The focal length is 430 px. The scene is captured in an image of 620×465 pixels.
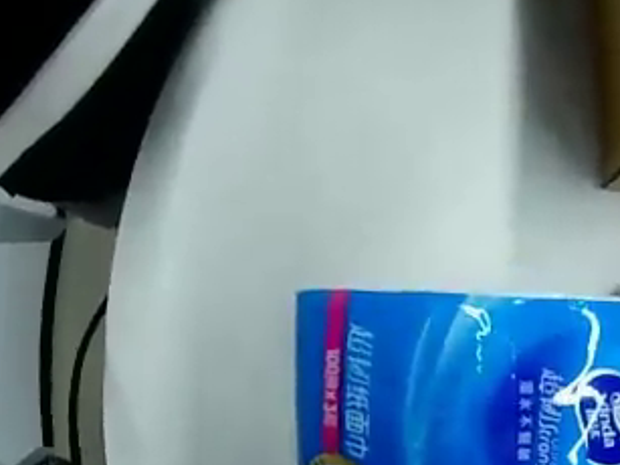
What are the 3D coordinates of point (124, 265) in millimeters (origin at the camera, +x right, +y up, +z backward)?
(-96, -11, -203)

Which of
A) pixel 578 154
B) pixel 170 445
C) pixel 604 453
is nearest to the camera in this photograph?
pixel 604 453

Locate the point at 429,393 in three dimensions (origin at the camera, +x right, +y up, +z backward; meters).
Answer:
(0.023, -0.032, -0.079)

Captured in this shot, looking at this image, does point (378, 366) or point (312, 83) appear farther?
point (312, 83)

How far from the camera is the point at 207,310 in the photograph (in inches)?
7.03

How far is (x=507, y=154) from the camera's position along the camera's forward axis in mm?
150

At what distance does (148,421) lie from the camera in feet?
0.588

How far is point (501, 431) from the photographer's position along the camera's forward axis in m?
0.070

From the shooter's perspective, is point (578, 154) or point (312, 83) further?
point (312, 83)

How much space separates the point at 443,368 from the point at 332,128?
0.124m

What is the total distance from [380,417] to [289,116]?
14.1 cm

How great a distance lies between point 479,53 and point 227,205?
0.413ft

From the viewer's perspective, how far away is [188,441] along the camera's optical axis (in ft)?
0.555

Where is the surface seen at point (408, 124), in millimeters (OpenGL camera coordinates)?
(37, 45, -167)

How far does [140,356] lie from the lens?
18.8cm

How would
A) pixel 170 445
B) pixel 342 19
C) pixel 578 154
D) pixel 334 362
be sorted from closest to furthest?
pixel 334 362, pixel 578 154, pixel 170 445, pixel 342 19

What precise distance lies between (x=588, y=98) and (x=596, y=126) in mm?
14

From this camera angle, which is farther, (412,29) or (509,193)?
(412,29)

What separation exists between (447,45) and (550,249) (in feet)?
0.335

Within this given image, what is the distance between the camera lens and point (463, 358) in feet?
0.258

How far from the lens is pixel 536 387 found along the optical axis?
7.2cm

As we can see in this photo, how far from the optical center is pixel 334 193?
170mm

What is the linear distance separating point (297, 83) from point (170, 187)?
76 mm
